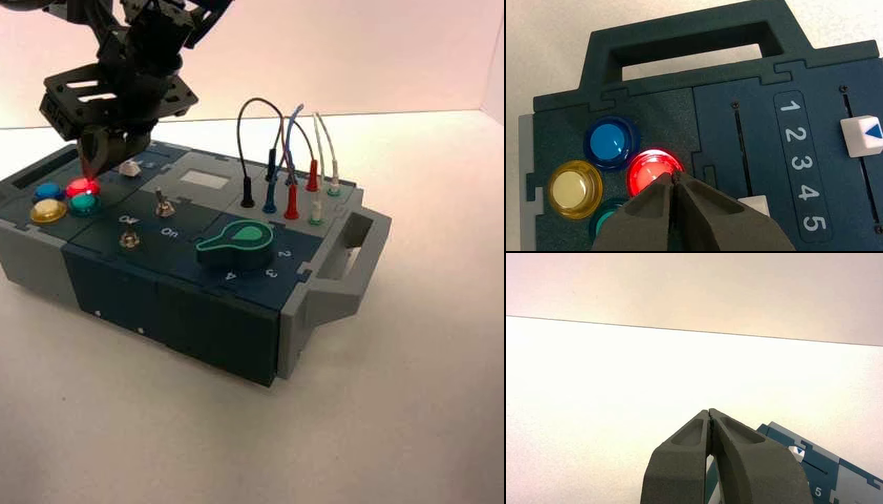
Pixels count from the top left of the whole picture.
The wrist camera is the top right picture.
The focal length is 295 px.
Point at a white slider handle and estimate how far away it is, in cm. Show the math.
Pixel: (863, 134)
Edge pixels: (858, 116), (869, 155)
Span in pixels = √((869 − 858)² + (155 − 116)²) = 41 px
Real span ≈ 1.9 cm
Depth = focal length × real span ÷ span in pixels = 295 × 1.9 ÷ 41 = 13.7 cm
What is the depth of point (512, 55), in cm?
29.5
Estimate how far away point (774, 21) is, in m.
0.165
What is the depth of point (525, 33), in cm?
29.7
